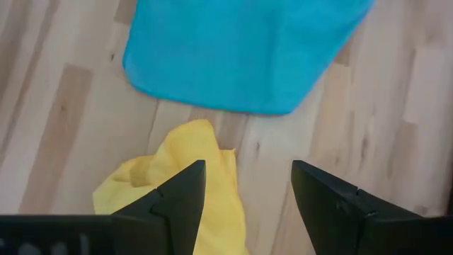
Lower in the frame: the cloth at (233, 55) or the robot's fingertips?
The robot's fingertips

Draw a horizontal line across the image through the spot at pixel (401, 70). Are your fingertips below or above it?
Below

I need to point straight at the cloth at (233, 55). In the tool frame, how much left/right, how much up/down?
Left by 2mm, up by 39mm

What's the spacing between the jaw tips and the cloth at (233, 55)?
About 242mm

